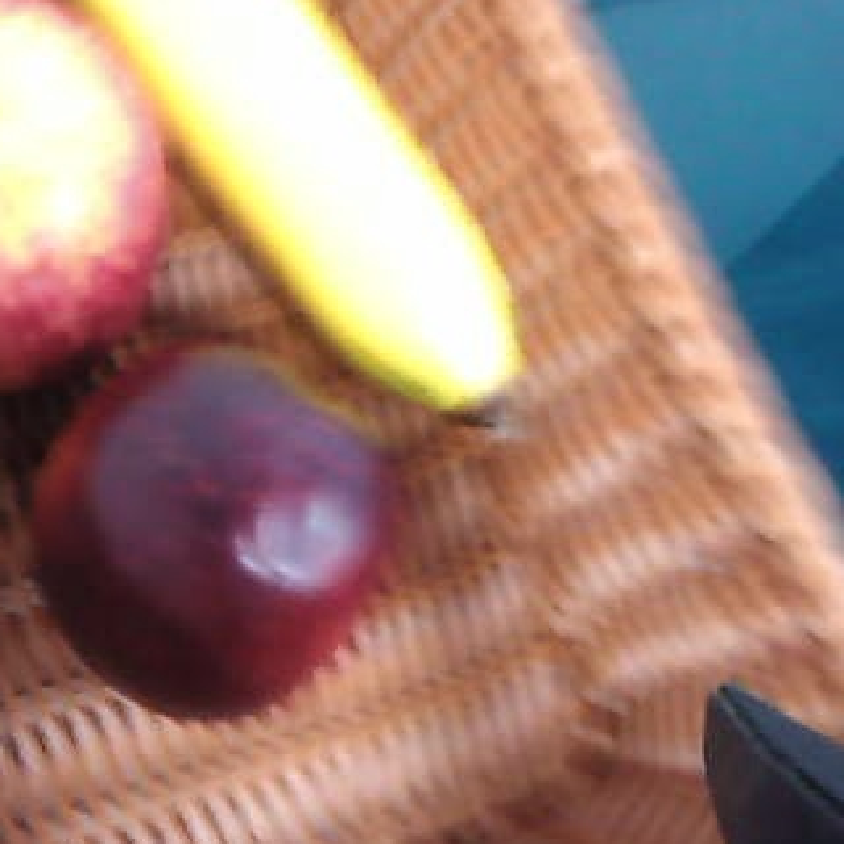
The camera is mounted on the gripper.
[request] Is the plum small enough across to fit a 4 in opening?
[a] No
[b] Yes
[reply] [b]
